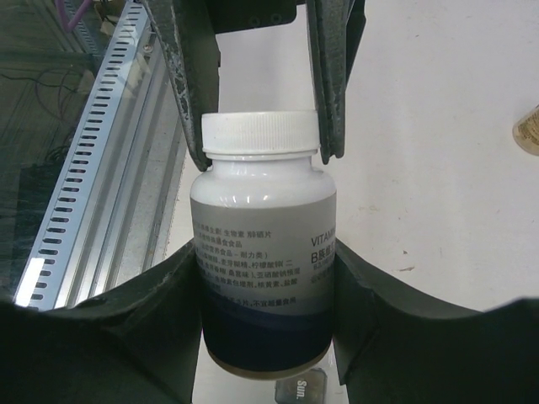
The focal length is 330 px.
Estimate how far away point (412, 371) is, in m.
0.061
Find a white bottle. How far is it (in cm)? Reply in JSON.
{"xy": [263, 206], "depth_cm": 9.4}
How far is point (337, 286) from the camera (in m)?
0.117
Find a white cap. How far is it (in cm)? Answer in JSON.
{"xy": [238, 134], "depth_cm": 9.4}
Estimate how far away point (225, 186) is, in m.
0.098
